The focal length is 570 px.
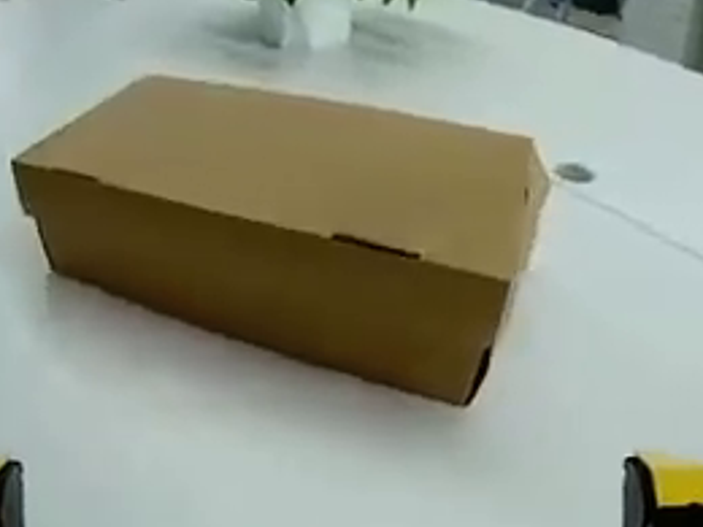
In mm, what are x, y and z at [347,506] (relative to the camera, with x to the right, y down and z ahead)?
(-1, 112, 245)

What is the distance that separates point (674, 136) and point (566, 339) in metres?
0.411

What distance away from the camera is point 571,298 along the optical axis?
0.364 metres

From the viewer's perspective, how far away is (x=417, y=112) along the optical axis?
600 mm

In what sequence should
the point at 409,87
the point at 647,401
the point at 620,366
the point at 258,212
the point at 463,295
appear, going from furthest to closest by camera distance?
the point at 409,87
the point at 620,366
the point at 647,401
the point at 258,212
the point at 463,295

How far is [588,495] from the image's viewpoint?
0.812 feet

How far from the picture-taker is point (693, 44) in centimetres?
254.3

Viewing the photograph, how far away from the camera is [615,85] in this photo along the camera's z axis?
2.376 feet

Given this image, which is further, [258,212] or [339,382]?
[339,382]

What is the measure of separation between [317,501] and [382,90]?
511 millimetres

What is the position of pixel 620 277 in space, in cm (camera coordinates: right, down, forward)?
(19.6, 1.3, 38.3)

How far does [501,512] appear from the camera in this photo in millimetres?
243

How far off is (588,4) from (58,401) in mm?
5000

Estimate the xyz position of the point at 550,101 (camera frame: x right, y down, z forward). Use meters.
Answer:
(0.246, -0.195, 0.650)

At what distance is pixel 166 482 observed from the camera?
9.76 inches

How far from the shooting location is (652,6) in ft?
8.284

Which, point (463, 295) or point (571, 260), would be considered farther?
point (571, 260)

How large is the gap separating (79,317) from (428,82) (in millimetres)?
509

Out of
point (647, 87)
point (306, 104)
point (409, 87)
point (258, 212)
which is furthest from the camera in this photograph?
point (647, 87)

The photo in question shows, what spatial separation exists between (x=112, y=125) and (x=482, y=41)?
669 mm

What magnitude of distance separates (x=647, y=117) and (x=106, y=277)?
25.15 inches

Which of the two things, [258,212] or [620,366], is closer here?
[258,212]

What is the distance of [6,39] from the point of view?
87.4 cm
